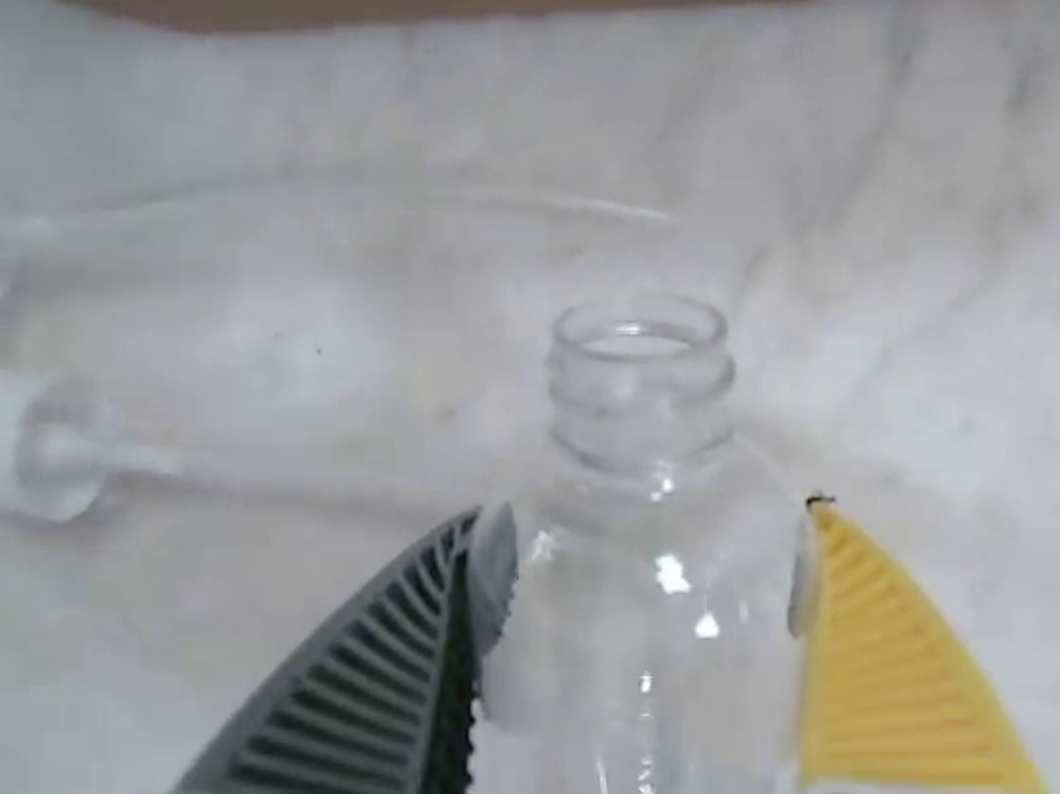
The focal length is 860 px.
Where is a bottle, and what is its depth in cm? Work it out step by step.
Position in the image: (635, 728)
Opposite edges: (471, 573), (794, 576)
Apparent size = sqrt((794 - 471)**2 + (576 - 573)**2) = 323 px
Real size ~ 4.1 cm
Distance = focal length * real size / apparent size = 860 * 4.1 / 323 = 10.9 cm
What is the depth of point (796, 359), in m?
0.130
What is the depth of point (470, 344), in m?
0.132
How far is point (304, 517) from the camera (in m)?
0.141
